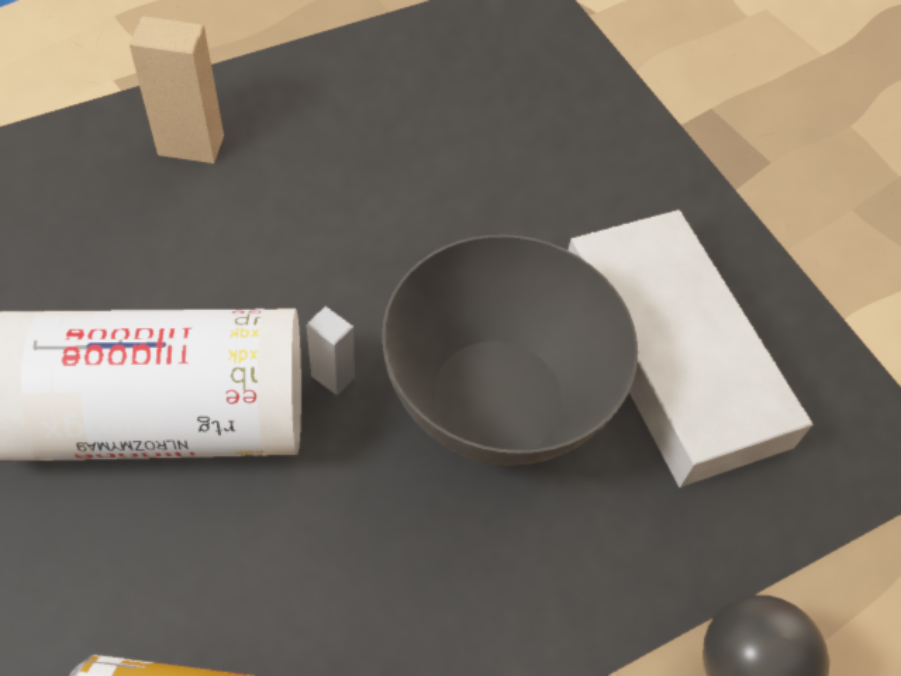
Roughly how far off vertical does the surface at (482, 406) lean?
Around 90°.
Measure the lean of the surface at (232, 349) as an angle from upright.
Around 85°.
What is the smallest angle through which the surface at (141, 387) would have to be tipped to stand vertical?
Around 58°.
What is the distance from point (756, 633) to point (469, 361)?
Around 19.8 cm.
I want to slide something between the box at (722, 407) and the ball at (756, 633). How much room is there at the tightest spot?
Around 6.6 cm.
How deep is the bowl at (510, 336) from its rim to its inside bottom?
Around 5.9 cm.
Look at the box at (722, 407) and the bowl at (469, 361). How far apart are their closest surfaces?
Around 1.6 cm.
